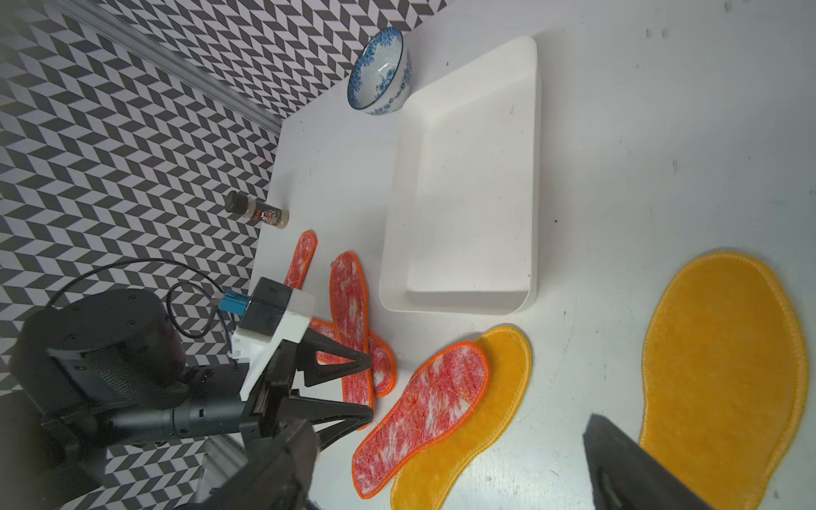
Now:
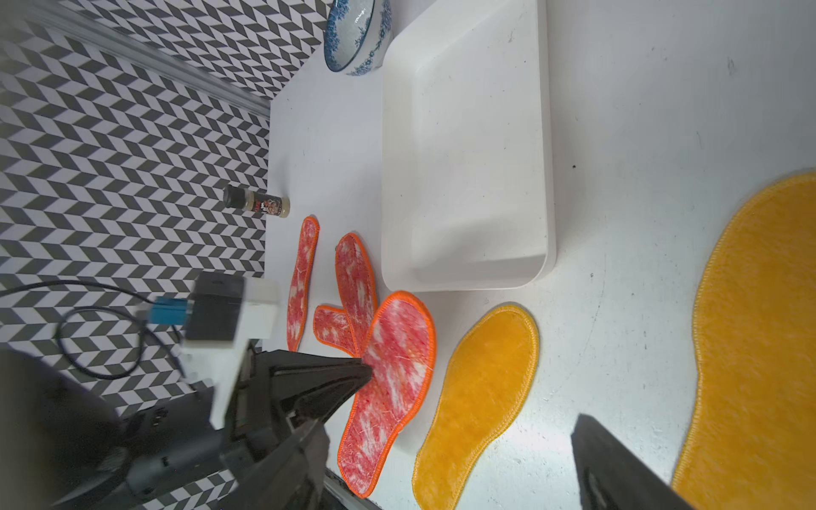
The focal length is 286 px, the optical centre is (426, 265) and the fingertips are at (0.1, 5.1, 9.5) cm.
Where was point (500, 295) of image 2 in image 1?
[484, 322]
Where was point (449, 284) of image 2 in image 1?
[439, 308]
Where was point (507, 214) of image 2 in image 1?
[497, 254]
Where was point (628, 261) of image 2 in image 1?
[594, 304]
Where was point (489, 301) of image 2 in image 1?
[476, 326]
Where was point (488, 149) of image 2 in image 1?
[485, 196]
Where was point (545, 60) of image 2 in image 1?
[538, 134]
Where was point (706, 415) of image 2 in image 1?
[650, 437]
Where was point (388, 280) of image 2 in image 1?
[383, 299]
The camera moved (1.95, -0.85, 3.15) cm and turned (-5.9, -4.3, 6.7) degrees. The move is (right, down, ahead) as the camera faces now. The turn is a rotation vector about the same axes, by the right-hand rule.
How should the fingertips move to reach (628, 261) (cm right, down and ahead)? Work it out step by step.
In image 1: (594, 304)
Lens distortion: small
Without the rotation = (594, 304) rotated by (5.9, 4.3, -6.7) degrees = (625, 254)
Shift in y = 254 - 261 = -7 px, too small to triangulate
Estimated depth ≈ 19.7 cm
Right of the camera = (x - centre x) * depth / focal length = (628 - 426) * 19.7 / 286 = 13.9 cm
Down from the camera = (y - centre y) * depth / focal length = (261 - 265) * 19.7 / 286 = -0.3 cm
From the fingertips = (right, down, depth) - fingertips = (13.9, -0.3, 19.7) - (0.1, 5.1, 9.5) = (13.8, -5.4, 10.2) cm
Between the fingers? no
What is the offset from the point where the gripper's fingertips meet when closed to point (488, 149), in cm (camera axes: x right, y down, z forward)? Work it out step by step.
In image 1: (485, 196)
Lens distortion: small, but non-square pixels can throw off triangulation
Estimated depth ≈ 27.0 cm
Right of the camera ≈ 5.8 cm
Down from the camera ≈ -10.3 cm
From the fingertips = (right, down, depth) - fingertips = (5.8, -10.3, 27.0) - (0.1, 5.1, 9.5) = (5.7, -15.4, 17.5) cm
Between the fingers? no
